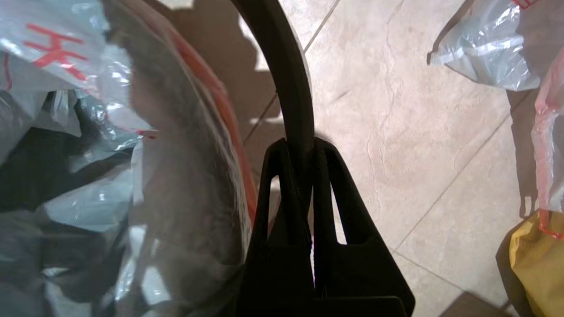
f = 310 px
Check: the surface at (298, 9) nearer than 70cm to camera? Return a boolean.
Answer: True
Check: the surface at (493, 7) nearer than 80cm to camera? Return a boolean.
Answer: True
Check: the surface at (446, 93) nearer than 60cm to camera? Return a boolean.
Answer: True
Check: the surface at (538, 63) nearer than 30cm to camera? Return a boolean.
Answer: False
Check: the surface at (467, 228) nearer than 28cm to camera? Return a boolean.
Answer: False
Check: the surface at (437, 259) nearer than 100cm to camera? Return a boolean.
Answer: True
